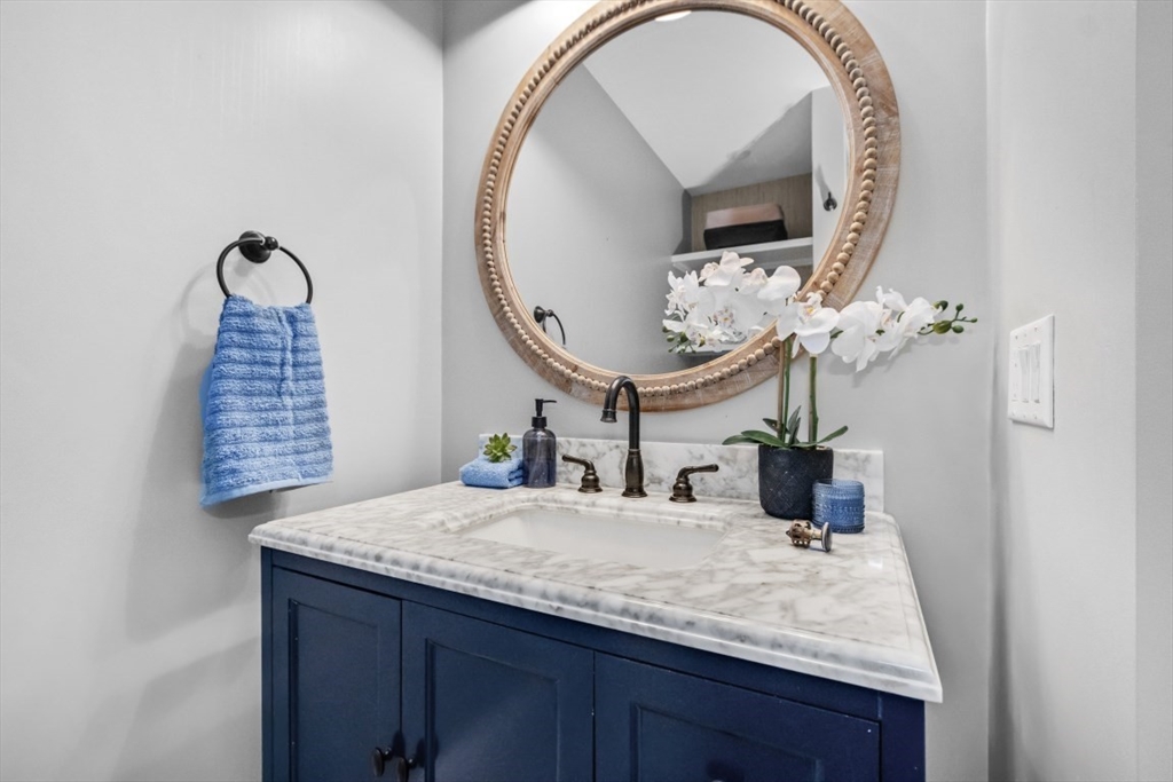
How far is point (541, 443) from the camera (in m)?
1.061
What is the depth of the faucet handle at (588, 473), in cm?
104.4
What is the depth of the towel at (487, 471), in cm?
113.6
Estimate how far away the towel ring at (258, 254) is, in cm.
87.0
